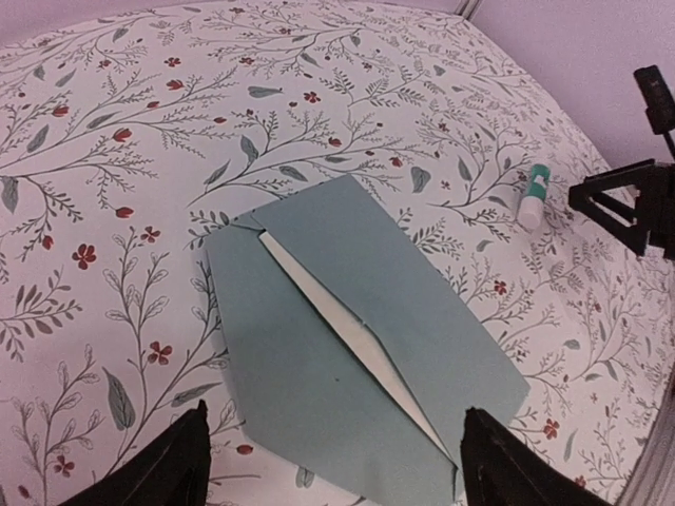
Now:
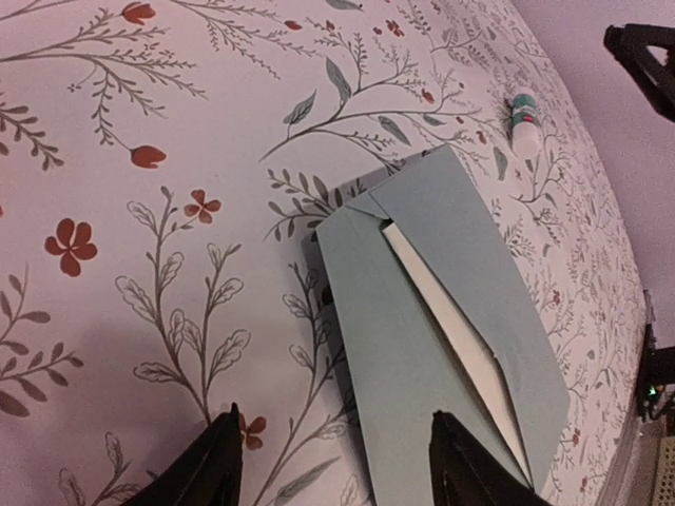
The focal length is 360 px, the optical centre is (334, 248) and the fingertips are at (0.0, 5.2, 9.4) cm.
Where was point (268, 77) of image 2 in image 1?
[197, 158]
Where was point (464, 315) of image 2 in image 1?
[329, 291]
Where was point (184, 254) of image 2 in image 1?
[138, 258]
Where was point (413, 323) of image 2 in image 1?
[285, 297]
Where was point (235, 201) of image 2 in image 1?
[168, 230]
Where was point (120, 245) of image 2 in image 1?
[107, 255]
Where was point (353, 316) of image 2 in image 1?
[228, 291]
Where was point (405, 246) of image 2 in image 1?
[275, 245]
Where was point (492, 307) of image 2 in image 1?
[369, 288]
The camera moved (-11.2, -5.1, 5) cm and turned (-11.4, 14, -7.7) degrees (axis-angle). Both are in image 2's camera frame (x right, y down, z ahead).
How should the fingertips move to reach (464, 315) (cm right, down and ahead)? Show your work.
Match in image 1: (329, 291)
Lens distortion: small
Corrected for the turn = (329, 291) rotated by (11.4, -14, 7.7) degrees = (238, 212)
Parallax in x = 238 - 464 = -226 px
Pixels from centre = 238 - 334 = -96 px
Depth = (focal length × move right - pixels from centre × move ahead) / parallax = (360 × (-11.2) - (-96) × 5) / (-226) = (-4032 - (-480)) / (-226) = -3552 / (-226) = 15.7 cm
Right of the camera ≈ 6.0 cm
Down from the camera ≈ 3.1 cm
From the fingertips = (right, down, depth) - fingertips = (6.0, 3.1, 15.7) - (0.0, 5.2, 9.4) = (6.0, -2.1, 6.3) cm
Between the fingers? no
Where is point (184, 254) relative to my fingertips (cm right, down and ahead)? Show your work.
Match in image 1: (138, 258)
Lens distortion: too large to triangulate
Estimated depth ≈ 10.8 cm
Right of the camera ≈ -4.8 cm
Down from the camera ≈ 0.2 cm
From the fingertips = (right, down, depth) - fingertips = (-4.8, 0.2, 10.8) - (0.0, 5.2, 9.4) = (-4.8, -5.0, 1.4) cm
Between the fingers? no
